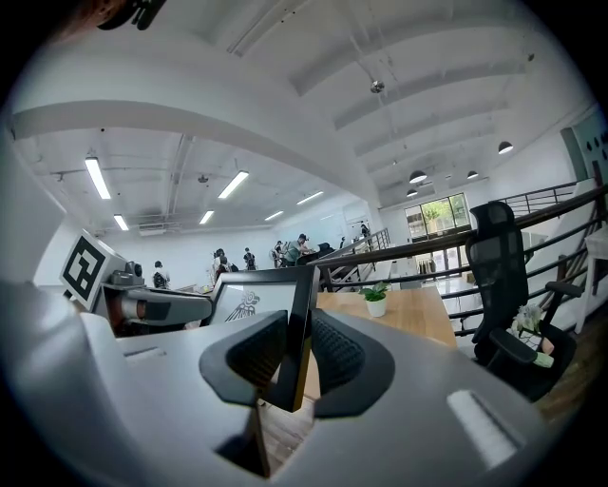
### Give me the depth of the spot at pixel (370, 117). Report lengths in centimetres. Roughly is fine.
248

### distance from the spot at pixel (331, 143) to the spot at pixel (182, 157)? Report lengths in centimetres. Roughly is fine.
287

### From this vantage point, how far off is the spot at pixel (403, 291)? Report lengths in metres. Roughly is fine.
0.77

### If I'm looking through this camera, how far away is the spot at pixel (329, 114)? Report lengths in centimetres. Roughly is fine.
242

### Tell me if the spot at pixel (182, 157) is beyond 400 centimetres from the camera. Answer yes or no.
No

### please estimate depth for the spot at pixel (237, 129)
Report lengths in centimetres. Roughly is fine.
86

